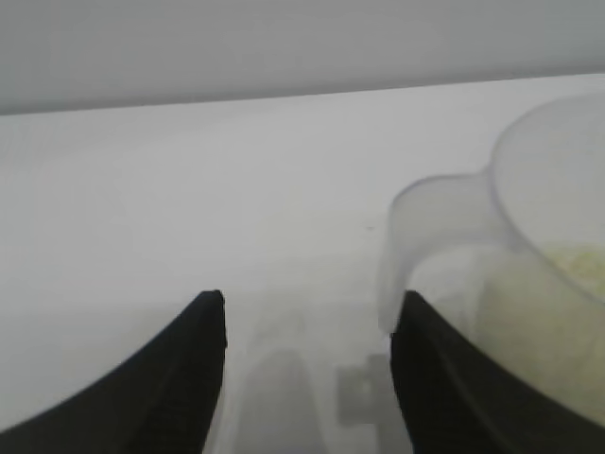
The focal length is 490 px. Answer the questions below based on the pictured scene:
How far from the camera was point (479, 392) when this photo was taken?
7.8cm

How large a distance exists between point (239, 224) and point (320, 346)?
0.219 ft

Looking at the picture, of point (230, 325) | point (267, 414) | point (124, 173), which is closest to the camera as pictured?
point (267, 414)

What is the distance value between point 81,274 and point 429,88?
0.685 ft

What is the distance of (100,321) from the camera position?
0.165 m

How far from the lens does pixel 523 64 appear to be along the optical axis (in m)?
0.296

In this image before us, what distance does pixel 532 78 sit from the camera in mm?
291

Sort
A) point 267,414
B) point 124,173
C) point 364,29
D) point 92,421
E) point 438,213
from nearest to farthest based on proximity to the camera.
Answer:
point 92,421 < point 267,414 < point 438,213 < point 124,173 < point 364,29

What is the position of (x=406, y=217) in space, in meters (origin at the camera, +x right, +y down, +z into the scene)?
(0.040, 0.001, 0.200)

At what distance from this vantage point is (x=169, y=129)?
0.845 ft

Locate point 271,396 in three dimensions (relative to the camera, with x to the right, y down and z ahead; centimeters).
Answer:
(-1.1, 5.3, 14.3)

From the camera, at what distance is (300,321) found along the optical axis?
0.533 ft

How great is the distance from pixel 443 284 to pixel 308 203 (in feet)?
0.219

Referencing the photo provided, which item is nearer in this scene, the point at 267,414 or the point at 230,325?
the point at 267,414

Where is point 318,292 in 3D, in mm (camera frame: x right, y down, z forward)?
(3, 28, 171)

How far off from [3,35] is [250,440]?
0.247 meters

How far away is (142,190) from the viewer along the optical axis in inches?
8.61

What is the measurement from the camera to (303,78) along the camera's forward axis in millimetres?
289

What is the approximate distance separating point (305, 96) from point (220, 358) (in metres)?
0.194

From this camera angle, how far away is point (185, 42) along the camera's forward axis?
26.9 cm

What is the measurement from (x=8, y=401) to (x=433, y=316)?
125 millimetres

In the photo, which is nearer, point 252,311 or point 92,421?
point 92,421
